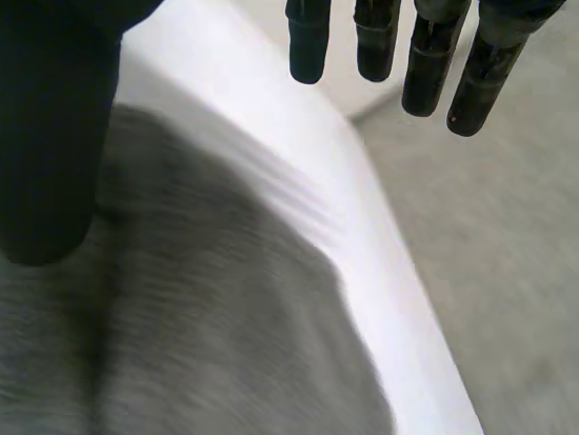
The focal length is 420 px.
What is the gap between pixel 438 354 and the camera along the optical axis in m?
0.588

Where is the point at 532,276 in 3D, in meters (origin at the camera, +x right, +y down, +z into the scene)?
(0.363, 0.088, 0.610)

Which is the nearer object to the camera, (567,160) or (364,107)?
(567,160)

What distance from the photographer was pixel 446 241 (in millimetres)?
709

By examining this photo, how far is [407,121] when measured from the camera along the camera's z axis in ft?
2.781

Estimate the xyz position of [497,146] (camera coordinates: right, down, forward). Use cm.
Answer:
(36.0, -12.2, 71.3)

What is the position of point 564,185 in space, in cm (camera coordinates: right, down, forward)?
(42.2, -4.8, 62.7)

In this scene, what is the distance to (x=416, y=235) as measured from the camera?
747 mm

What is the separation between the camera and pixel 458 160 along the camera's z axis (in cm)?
74.9

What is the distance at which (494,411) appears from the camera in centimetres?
57.8

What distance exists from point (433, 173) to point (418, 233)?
119 mm

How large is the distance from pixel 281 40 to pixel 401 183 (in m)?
0.343

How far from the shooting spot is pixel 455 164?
0.750 meters

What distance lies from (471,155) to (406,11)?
11.36 inches

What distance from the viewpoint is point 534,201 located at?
2.120 ft

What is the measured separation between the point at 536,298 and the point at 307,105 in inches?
17.97

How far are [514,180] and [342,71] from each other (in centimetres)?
37.6

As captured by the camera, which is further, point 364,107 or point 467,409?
point 364,107

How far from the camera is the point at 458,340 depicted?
64.1 cm

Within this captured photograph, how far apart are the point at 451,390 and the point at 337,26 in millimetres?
620
